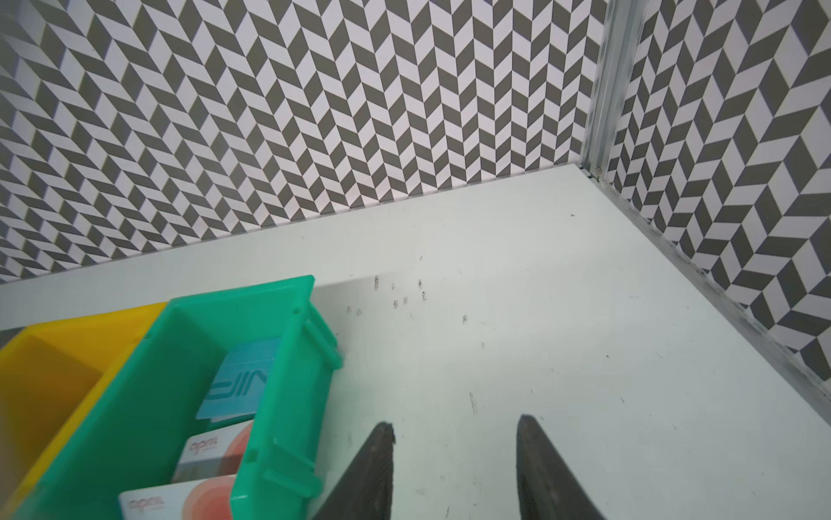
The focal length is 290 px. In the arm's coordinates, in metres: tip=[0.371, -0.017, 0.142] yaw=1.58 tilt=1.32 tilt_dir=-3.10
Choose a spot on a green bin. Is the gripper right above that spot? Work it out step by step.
Green bin: at (122, 450)
Going straight down, the gripper lands: below the picture
Offset right in the picture ~ -0.214 m
Offset up in the picture ~ 0.030 m
Picture right, in the arm's axes = (cos(yaw), sin(yaw)) = (cos(1.58), sin(1.58)) = (-0.009, 1.000)
Picture up, in the arm's axes = (-sin(yaw), cos(yaw)) = (-1.000, -0.009)
Move = offset right * picture right + offset up * picture up = -0.214 * (-0.009, 1.000) + 0.030 * (-1.000, -0.009) = (-0.028, -0.214) m
Goal = tip + move = (0.371, -0.017) + (-0.028, -0.214) = (0.343, -0.231) m
Distance to move = sqrt((-0.028)**2 + (-0.214)**2) = 0.216 m
Lined up (within 0.02 m)? 0.216 >= 0.02, so no
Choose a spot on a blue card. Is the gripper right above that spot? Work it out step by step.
Blue card: at (235, 394)
Going straight down, the gripper lands: below the picture
Offset right in the picture ~ -0.183 m
Offset up in the picture ~ 0.080 m
Picture right, in the arm's axes = (cos(yaw), sin(yaw)) = (cos(1.58), sin(1.58)) = (-0.009, 1.000)
Picture up, in the arm's axes = (-sin(yaw), cos(yaw)) = (-1.000, -0.009)
Move = offset right * picture right + offset up * picture up = -0.183 * (-0.009, 1.000) + 0.080 * (-1.000, -0.009) = (-0.078, -0.184) m
Goal = tip + move = (0.371, -0.017) + (-0.078, -0.184) = (0.293, -0.201) m
Distance to move = sqrt((-0.078)**2 + (-0.184)**2) = 0.200 m
Lined up (within 0.02 m)? 0.200 >= 0.02, so no
